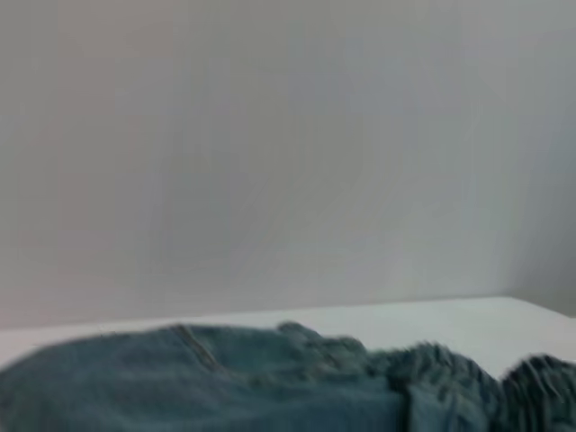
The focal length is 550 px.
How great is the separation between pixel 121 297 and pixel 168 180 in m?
0.099

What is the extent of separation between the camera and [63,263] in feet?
1.304

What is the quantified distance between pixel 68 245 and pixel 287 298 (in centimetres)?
21.5

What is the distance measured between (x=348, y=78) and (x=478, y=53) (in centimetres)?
17.4

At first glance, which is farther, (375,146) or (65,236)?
(375,146)

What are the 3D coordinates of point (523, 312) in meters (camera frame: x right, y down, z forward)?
(0.285, 0.111, 0.652)

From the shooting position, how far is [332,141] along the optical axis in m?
0.508

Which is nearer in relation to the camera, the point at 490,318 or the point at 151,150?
the point at 151,150

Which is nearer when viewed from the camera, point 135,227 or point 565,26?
point 135,227

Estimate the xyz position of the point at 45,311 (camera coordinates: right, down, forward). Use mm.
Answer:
(-172, 68, 402)

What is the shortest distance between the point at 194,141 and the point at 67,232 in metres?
0.116

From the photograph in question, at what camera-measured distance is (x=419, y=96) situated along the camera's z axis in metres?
0.553

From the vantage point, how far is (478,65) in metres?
0.586

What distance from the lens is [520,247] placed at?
73.5 cm

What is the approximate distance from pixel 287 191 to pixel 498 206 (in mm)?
319

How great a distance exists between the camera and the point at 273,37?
0.445 m

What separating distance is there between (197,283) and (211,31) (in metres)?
0.205

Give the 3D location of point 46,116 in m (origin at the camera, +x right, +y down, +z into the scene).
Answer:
(-0.155, -0.067, 0.363)

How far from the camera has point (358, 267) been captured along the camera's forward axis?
1.888 ft

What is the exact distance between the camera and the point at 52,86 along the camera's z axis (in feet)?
1.182

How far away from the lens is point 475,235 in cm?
67.2
